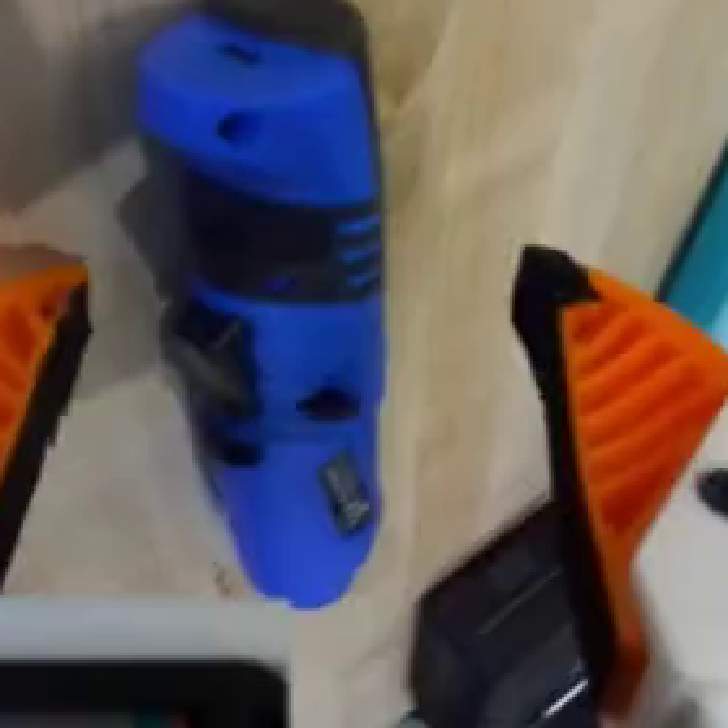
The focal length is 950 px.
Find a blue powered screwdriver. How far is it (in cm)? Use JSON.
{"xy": [258, 107], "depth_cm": 14.7}
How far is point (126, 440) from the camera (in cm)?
24.7
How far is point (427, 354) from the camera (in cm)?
31.8
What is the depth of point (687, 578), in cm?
12.7
